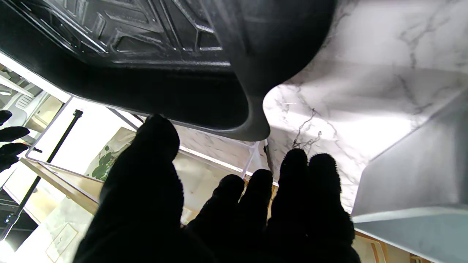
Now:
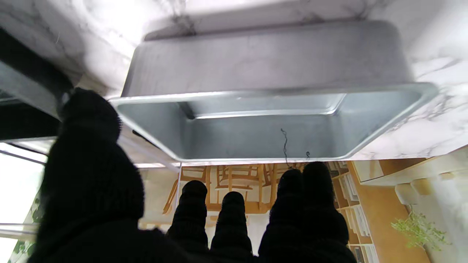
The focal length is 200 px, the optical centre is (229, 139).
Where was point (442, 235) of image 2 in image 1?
out of view
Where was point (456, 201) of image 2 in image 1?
out of view
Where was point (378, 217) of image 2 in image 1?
out of view
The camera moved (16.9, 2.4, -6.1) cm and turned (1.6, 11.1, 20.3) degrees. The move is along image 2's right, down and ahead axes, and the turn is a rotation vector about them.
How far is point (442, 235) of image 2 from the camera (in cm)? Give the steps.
Match in image 1: out of view, so can't triangulate
Estimated depth ~ 62.9 cm
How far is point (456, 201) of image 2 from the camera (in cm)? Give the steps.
Match in image 1: out of view, so can't triangulate
Estimated depth ~ 65.5 cm
